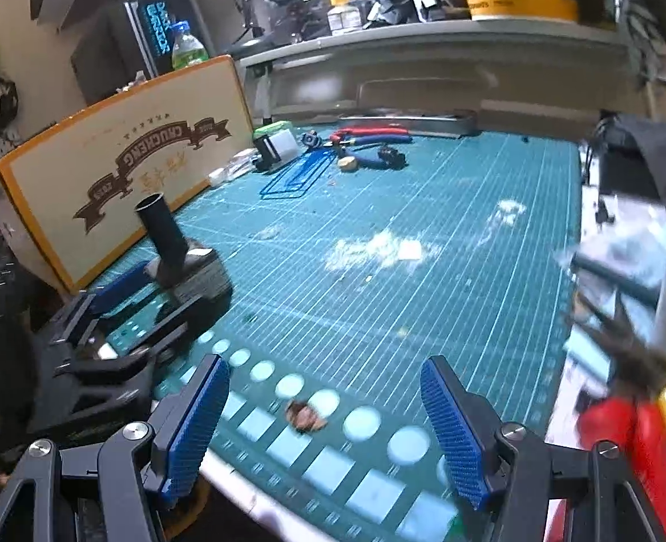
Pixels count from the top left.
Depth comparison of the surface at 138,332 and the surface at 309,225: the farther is the surface at 309,225.
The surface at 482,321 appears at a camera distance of 0.170 m.
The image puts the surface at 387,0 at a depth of 0.411 m.
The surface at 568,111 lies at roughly 0.352 m from the camera.
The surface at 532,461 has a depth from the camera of 0.063 m.
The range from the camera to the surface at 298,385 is 0.164 m.
